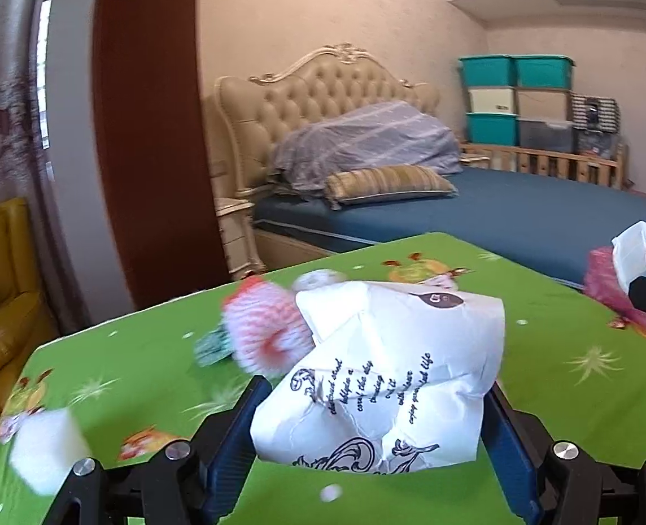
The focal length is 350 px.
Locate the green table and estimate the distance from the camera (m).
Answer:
(568, 373), 0.252 m

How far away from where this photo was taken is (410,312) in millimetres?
91

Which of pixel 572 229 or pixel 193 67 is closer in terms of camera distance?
pixel 193 67

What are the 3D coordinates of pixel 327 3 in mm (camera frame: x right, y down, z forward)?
(-54, -1992, 2129)

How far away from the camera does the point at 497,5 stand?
280.0cm

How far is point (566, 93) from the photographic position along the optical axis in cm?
235.6

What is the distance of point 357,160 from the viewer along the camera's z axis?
1.837 meters

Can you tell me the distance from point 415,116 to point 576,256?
1.639 m

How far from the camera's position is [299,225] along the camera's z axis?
1.705 m

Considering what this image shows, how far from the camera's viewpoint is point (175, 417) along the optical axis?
0.938ft

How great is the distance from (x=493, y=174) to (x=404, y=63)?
4.654 ft

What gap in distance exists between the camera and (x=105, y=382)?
34.6 cm

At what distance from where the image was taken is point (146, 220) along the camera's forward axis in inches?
29.01

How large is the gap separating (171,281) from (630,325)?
899 mm

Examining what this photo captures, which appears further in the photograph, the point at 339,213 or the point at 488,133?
the point at 488,133

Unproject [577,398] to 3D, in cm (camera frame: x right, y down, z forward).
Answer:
(21.7, 11.4, 22.3)

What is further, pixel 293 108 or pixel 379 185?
pixel 293 108

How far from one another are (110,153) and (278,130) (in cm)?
153.6
